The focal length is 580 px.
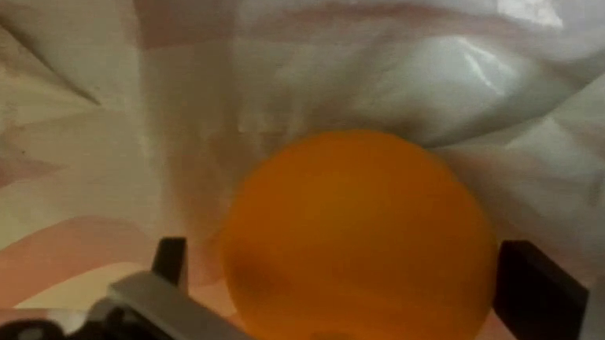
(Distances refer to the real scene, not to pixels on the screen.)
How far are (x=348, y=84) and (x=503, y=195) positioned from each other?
5.3 centimetres

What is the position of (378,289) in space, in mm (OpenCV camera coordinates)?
(19, 30, 150)

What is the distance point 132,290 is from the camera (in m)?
0.114

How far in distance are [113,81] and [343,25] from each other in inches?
2.84

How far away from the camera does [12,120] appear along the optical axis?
0.593 ft

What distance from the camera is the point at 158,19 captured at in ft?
0.481

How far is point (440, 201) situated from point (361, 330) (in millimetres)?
39

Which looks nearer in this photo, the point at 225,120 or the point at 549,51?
the point at 549,51

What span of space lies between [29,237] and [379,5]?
15.5cm

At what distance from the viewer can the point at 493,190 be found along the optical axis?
6.67 inches

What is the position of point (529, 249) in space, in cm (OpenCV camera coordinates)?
(5.9, 2.1, 15.9)

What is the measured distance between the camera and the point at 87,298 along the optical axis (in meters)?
0.221

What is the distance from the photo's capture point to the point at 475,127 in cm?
16.8

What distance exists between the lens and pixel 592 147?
14.6cm

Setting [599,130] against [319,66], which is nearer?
[599,130]

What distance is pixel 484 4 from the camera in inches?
5.85

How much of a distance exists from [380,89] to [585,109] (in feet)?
0.166

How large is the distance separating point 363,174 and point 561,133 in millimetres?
47

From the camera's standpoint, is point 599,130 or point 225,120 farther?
point 225,120

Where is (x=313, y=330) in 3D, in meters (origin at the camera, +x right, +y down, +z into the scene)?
(0.003, 0.043, 0.154)

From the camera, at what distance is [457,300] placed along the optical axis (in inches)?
5.99
